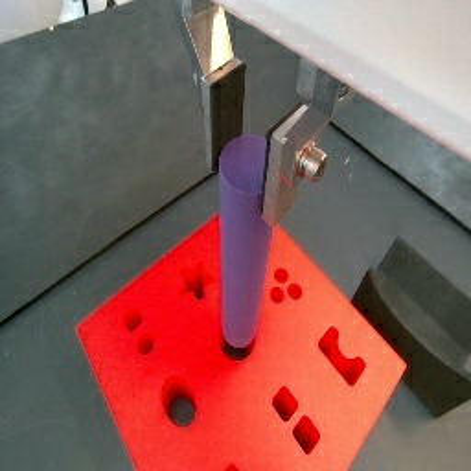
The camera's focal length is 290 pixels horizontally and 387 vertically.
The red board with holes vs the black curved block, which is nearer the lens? red board with holes
